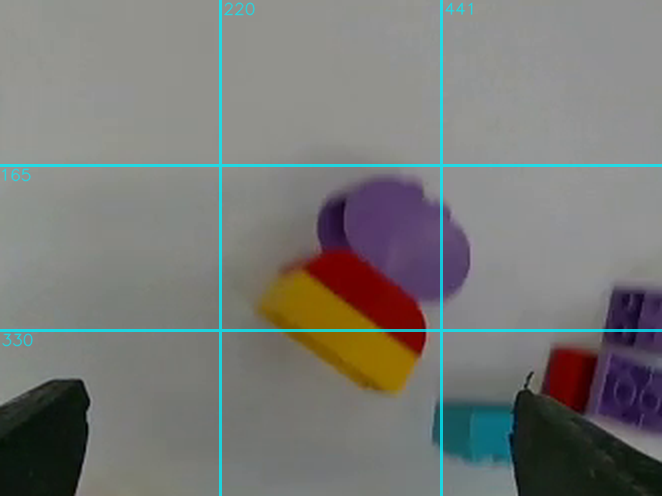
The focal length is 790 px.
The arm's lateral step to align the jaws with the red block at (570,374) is 0.123 metres to the right.
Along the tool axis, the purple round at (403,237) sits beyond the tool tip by 0.154 metres.
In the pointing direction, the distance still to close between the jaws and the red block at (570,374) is 0.138 metres.
